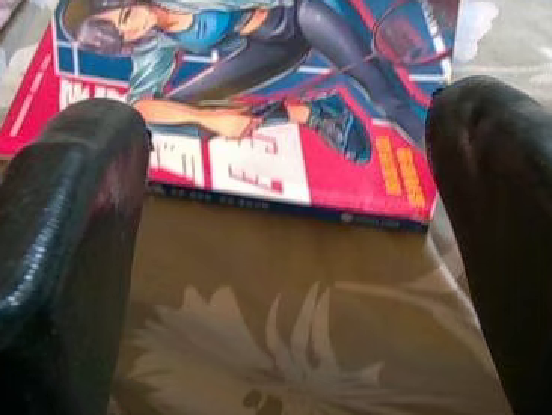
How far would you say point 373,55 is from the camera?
0.944ft

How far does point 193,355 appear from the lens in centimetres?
31.6

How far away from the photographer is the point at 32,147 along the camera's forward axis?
0.071 m

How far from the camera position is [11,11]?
0.329 m

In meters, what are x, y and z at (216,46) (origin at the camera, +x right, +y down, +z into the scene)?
(-0.031, -0.081, 0.305)

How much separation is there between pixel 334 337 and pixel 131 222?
0.203m

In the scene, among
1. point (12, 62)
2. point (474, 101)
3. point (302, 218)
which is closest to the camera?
point (474, 101)

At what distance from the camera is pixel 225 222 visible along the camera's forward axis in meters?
0.276

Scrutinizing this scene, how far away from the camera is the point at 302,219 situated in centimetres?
26.8

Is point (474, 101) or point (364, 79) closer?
point (474, 101)

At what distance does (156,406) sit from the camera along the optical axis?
37.1 centimetres

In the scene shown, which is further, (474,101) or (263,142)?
(263,142)

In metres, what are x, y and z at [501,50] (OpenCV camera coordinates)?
(0.112, -0.078, 0.298)

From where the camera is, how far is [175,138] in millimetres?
282

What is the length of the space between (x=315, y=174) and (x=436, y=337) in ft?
0.290

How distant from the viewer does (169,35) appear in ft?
1.025

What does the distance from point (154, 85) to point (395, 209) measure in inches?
5.27

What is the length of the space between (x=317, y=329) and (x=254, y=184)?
0.072 meters

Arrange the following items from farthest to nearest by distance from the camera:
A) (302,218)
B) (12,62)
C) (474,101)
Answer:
(12,62) > (302,218) > (474,101)

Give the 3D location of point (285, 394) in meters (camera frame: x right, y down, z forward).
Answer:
(0.005, 0.101, 0.326)

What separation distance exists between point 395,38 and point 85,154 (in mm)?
246

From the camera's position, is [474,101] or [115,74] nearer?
[474,101]

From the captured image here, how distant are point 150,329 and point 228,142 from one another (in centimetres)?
10.6
